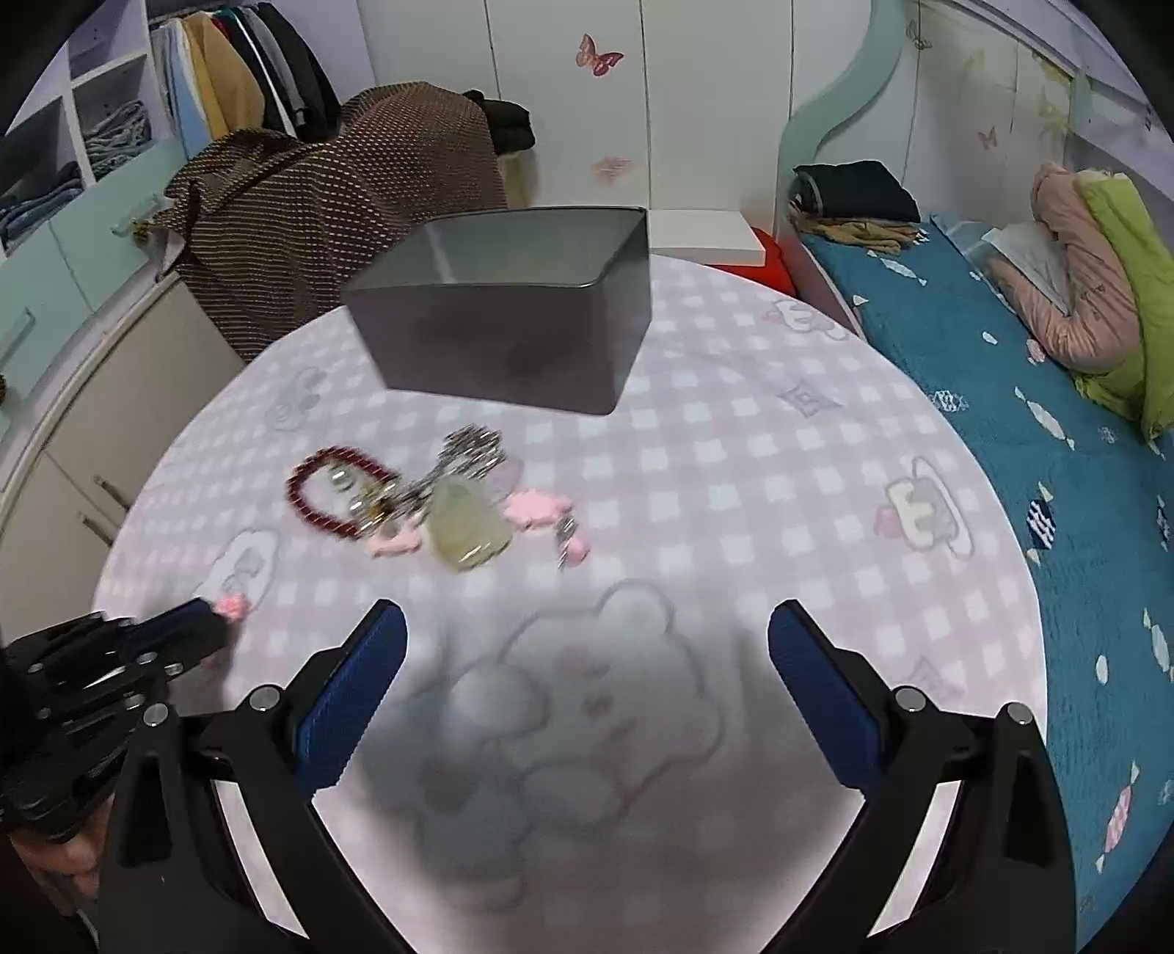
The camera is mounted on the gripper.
Operator: the pale green pendant at pixel (x=470, y=531) how wide
Report lengths in mm.
Robot: That'd be about 28 mm.
Operator: What's the camera's distance to the grey metal box at pixel (x=523, y=306)? Report lengths in mm.
Robot: Looks like 170 mm.
Operator: What is the depth value of the pale green pendant at pixel (x=470, y=531)? Report lengths in mm.
Robot: Approximately 170 mm.
